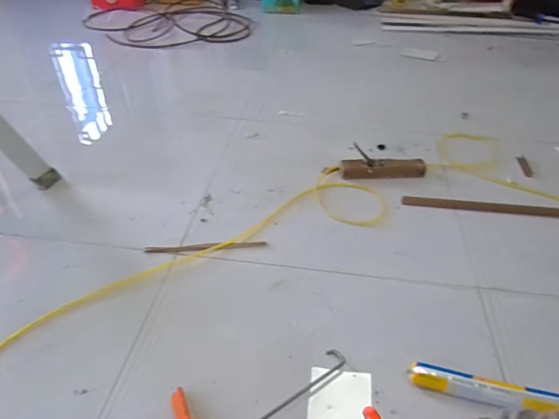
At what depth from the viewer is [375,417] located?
1.696 ft

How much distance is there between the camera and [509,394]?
2.523 ft

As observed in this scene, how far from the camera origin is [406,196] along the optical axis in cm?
126.4

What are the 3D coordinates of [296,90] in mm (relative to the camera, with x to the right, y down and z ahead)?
(80, -553, 1908)

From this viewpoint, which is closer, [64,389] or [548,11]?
[64,389]

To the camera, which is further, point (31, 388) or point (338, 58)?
point (338, 58)

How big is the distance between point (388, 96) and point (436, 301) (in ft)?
3.892

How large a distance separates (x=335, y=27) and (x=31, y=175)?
173.9cm

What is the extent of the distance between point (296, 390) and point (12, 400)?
1.799ft

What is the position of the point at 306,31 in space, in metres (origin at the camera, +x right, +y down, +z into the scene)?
(0.144, -0.957, 2.203)

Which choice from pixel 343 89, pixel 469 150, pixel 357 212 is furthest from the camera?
pixel 343 89

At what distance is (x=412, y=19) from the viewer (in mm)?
2324

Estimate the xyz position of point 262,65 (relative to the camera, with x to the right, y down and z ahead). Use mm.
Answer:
(-87, -745, 2123)

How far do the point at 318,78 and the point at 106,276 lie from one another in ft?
4.376

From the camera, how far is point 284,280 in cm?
103.2

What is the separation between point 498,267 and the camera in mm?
1067

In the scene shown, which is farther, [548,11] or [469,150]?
[548,11]

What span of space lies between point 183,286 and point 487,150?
114.1 cm

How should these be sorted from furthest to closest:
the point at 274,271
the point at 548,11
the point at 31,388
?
the point at 548,11 > the point at 274,271 > the point at 31,388

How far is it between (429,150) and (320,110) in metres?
0.567

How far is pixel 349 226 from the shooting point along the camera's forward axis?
3.933ft

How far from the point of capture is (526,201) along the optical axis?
1.204 m

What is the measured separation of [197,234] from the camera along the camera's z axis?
114.5 centimetres
